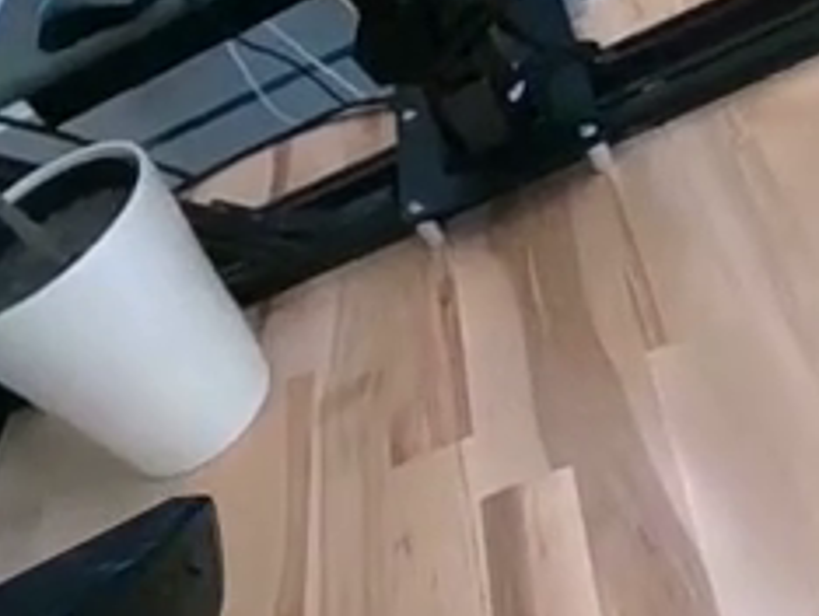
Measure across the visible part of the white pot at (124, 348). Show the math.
Real span ≈ 10.7 cm
Opposite edges: (23, 395), (200, 253)
Span in pixels = sqrt((200 - 23)^2 + (395 - 253)^2) = 227 px
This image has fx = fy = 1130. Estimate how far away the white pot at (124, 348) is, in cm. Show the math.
Distance from the camera = focal length * real span / span in pixels = 1130 * 10.7 / 227 = 53.3 cm
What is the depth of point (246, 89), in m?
2.69
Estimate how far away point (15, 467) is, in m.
0.67
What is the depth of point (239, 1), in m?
0.95
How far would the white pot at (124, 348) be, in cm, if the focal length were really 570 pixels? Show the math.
Distance from the camera = focal length * real span / span in pixels = 570 * 10.7 / 227 = 26.9 cm
